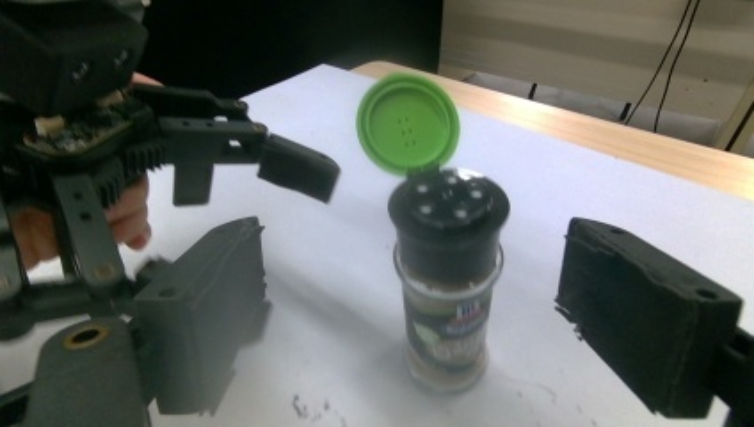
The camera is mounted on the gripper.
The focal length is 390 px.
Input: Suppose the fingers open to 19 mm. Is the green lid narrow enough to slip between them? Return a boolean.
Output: False
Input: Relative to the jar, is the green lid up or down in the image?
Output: Up.
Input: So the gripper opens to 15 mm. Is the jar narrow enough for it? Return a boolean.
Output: False
